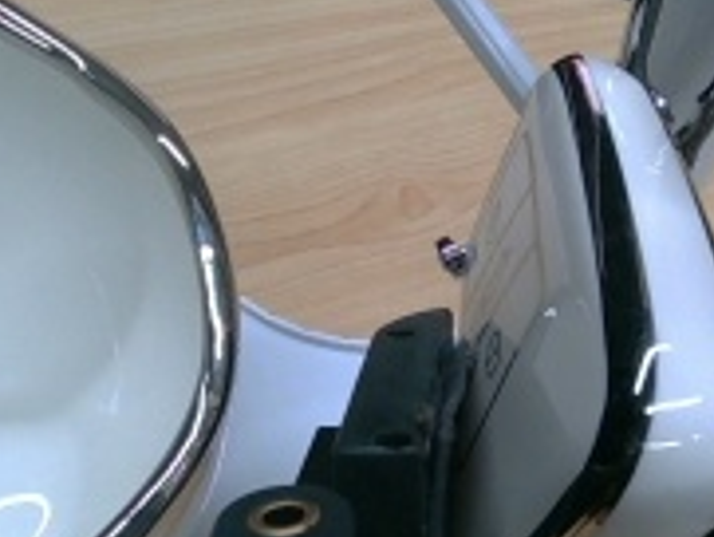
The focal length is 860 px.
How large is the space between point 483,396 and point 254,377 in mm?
132

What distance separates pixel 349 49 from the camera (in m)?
0.327

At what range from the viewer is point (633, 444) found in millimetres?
64

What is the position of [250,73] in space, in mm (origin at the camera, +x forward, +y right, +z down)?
(313, -36, -67)

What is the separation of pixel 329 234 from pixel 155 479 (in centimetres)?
14.0

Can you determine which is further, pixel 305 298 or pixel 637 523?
pixel 305 298

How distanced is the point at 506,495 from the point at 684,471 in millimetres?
18

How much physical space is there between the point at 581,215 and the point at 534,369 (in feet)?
0.050

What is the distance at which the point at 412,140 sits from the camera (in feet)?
0.971

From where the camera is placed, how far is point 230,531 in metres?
0.070

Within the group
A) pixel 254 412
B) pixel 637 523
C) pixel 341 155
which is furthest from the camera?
pixel 341 155

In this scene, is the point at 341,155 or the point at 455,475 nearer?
the point at 455,475

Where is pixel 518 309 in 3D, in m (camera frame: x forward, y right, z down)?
(0.086, 0.016, 0.004)

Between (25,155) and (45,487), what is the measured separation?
0.069 metres

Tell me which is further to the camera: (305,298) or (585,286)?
(305,298)

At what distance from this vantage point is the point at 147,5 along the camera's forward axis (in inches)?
13.16

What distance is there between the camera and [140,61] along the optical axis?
31.3cm

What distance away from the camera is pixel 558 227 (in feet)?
0.273

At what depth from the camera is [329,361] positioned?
0.217m

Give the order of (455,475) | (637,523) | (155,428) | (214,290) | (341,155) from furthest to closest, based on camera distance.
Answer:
(341,155) > (155,428) > (214,290) > (455,475) > (637,523)

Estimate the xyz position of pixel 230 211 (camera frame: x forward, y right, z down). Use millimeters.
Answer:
(267, -37, -17)

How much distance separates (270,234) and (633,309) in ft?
0.652

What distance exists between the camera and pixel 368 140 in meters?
0.294
